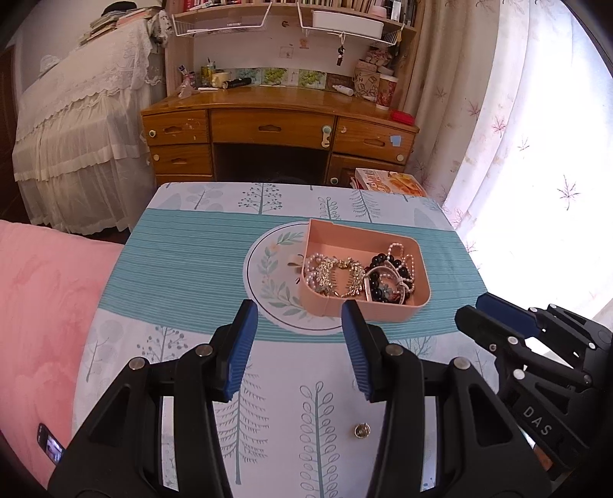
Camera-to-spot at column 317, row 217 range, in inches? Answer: Approximately 16.7 in.
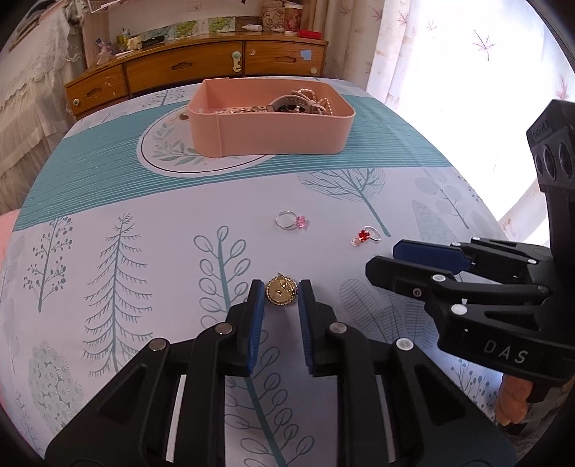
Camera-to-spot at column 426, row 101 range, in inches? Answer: Approximately 14.7 in.
